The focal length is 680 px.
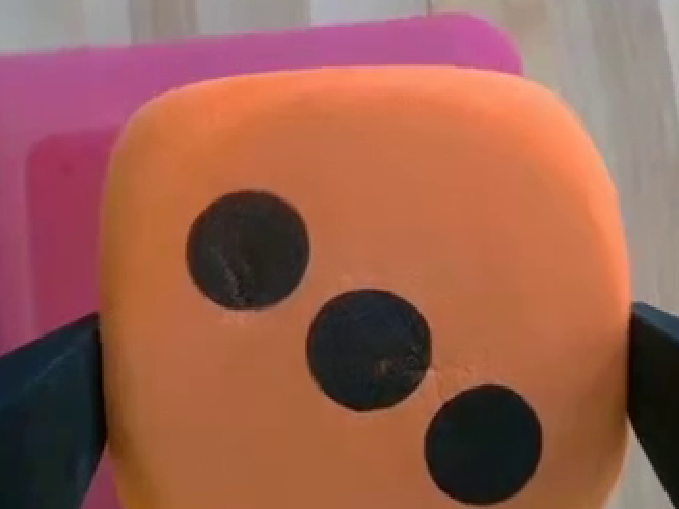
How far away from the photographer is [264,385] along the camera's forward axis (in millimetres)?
88

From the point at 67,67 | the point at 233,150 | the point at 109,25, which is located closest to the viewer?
the point at 233,150

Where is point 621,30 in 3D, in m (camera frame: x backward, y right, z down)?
(-0.259, 0.109, -0.087)

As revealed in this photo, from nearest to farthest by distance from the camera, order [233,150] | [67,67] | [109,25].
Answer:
[233,150] < [67,67] < [109,25]

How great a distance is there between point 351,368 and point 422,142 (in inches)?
1.21

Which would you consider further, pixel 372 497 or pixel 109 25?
pixel 109 25

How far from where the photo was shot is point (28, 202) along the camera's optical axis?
25.4 centimetres

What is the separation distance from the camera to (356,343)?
8.9cm

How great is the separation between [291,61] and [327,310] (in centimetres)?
12.8

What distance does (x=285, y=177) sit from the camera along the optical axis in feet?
0.284

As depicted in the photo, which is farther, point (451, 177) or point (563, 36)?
point (563, 36)

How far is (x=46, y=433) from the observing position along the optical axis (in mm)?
82

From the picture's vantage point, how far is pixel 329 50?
19.7 cm

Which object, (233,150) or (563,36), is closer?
(233,150)

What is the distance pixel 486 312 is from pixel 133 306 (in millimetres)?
46

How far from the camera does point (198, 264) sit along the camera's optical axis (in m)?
0.087

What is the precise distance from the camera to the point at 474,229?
89 mm

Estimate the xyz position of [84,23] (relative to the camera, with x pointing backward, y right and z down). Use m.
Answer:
(-0.258, -0.100, -0.091)

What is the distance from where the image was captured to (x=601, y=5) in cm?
25.9

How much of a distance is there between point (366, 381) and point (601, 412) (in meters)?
0.032

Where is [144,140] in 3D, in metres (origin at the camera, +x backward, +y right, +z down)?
(-0.087, -0.026, -0.015)

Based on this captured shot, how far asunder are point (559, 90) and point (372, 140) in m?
0.197
